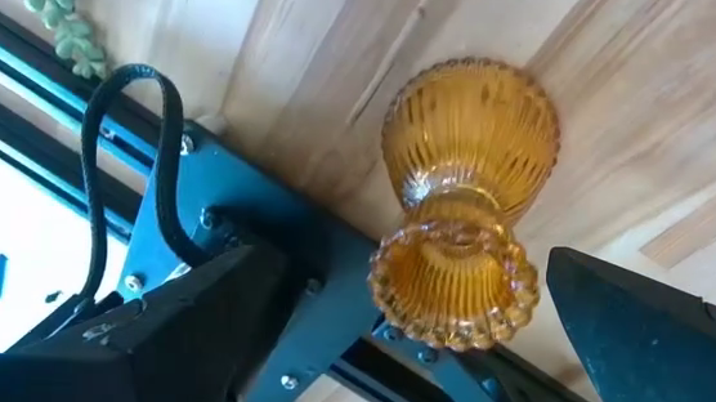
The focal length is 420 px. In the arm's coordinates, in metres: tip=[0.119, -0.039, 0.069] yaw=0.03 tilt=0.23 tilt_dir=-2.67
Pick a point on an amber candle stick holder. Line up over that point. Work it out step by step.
Amber candle stick holder: at (470, 126)
Spot straight below the gripper: (402, 270)
Offset right in the picture ≈ 0.015 m
Offset up in the picture ≈ 0.026 m
Picture right, in the arm's axes = (cos(yaw), sin(yaw)) = (cos(0.03), sin(0.03)) = (1.000, 0.030)
Picture up, in the arm's axes = (-sin(yaw), cos(yaw)) = (-0.030, 1.000)
Move = offset right × picture right + offset up × picture up = 0.015 × (1.000, 0.030) + 0.026 × (-0.030, 1.000) = (0.014, 0.026) m
New position = tip + move = (0.119, -0.039) + (0.014, 0.026) = (0.133, -0.013) m
Distance to move = √(0.014² + 0.026²) = 0.030 m
Lined up to begin with (within 0.02 m)? 0.030 ≥ 0.02, so no
